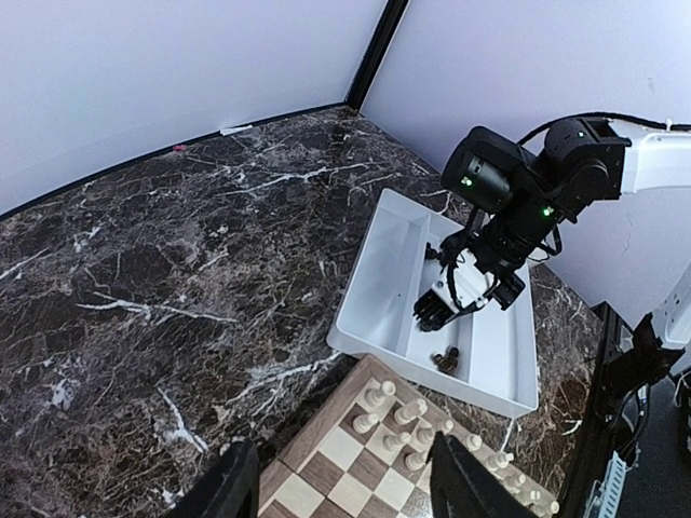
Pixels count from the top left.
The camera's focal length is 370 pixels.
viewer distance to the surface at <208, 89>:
50.5 cm
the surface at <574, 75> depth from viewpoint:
51.4 cm
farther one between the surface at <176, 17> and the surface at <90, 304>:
The surface at <176, 17>
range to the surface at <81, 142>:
39.0 cm
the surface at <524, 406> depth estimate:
36.3 cm
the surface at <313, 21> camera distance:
55.3 cm
